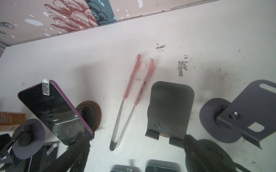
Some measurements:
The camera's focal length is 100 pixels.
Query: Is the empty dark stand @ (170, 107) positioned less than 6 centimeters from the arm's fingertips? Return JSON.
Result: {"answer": false}
